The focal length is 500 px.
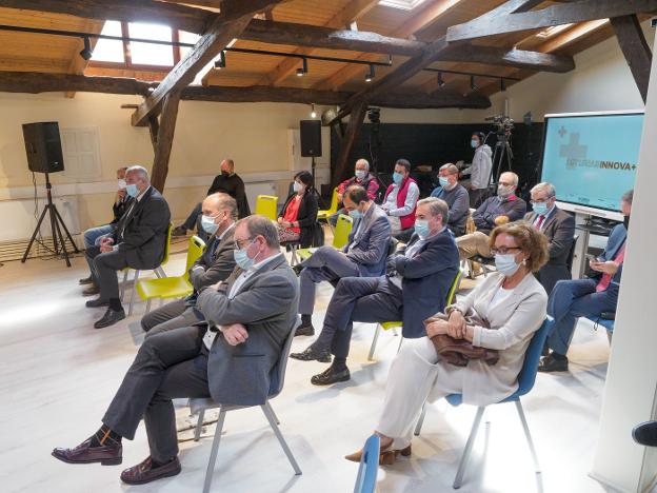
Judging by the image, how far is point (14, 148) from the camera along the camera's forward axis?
639 centimetres

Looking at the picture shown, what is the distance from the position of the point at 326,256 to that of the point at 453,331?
1558 millimetres

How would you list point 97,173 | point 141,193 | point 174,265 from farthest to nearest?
point 97,173 > point 174,265 > point 141,193

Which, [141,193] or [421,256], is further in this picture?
[141,193]

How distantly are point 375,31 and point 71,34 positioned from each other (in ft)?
12.3

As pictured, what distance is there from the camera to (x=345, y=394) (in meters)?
3.03

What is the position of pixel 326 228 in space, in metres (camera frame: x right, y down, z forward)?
(-0.03, -0.30, 8.15)

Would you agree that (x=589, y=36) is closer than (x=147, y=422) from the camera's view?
No

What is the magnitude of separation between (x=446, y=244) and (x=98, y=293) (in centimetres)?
362

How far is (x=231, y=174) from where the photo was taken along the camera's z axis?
690 centimetres

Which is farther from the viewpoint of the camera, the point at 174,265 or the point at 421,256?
the point at 174,265

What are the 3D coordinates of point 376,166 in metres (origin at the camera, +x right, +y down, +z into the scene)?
(0.85, -1.42, 8.85)

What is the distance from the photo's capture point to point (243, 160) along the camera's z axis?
27.7 feet

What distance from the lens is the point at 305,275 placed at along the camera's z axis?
3.76 metres

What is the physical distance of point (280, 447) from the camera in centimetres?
253

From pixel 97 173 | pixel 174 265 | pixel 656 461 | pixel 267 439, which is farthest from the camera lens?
pixel 97 173

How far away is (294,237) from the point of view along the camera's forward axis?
4953 millimetres

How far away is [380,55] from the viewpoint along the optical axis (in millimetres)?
7562

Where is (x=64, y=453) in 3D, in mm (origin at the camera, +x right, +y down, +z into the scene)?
(-1130, 886, 2125)

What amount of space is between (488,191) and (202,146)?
180 inches

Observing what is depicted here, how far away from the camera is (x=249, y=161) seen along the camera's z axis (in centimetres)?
850

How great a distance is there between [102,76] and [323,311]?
4605mm

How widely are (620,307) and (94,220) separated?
6886 millimetres
